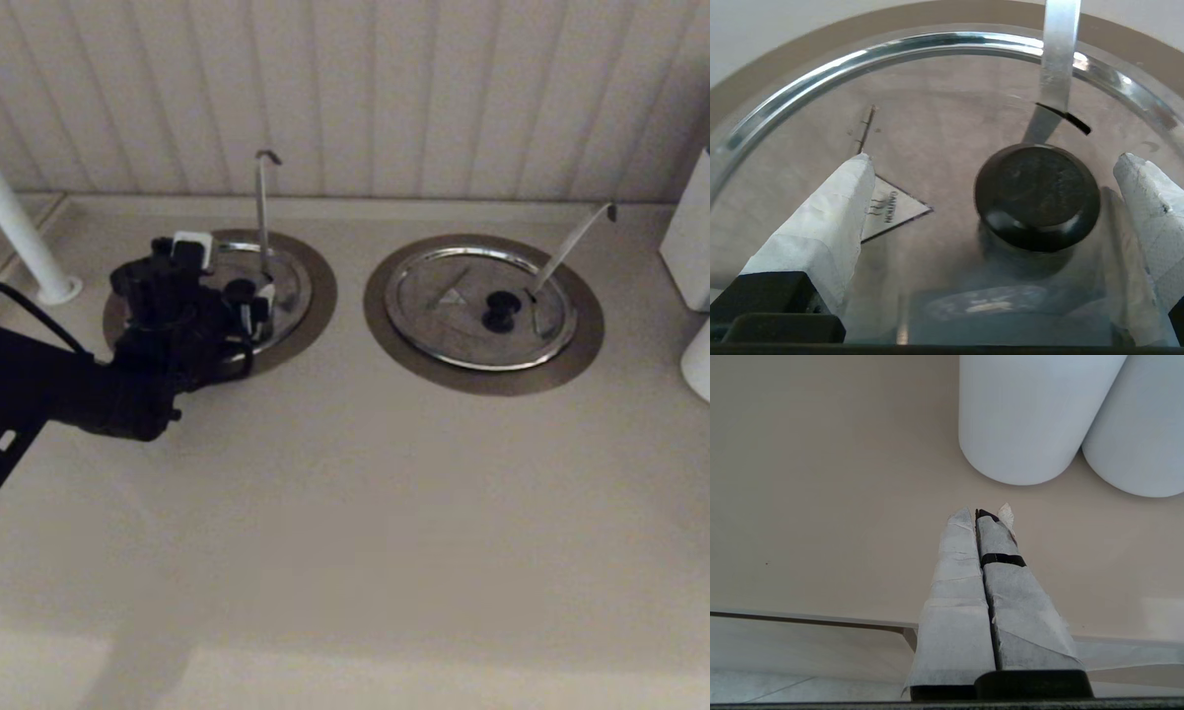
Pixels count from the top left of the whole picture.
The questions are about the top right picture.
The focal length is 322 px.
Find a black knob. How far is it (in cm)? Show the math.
Position in the image: (1037, 195)
Opposite edges: (974, 192), (1100, 203)
Apparent size = √((1100 − 974)² + (203 − 192)²) = 126 px
Actual size ≈ 4.4 cm
Depth = focal length × actual size ÷ apparent size = 322 × 4.4 ÷ 126 = 11.2 cm
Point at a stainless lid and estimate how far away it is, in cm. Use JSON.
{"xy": [947, 147], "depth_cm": 15.3}
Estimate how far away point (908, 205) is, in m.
0.136
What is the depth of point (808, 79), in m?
0.177
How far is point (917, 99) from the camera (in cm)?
17.1
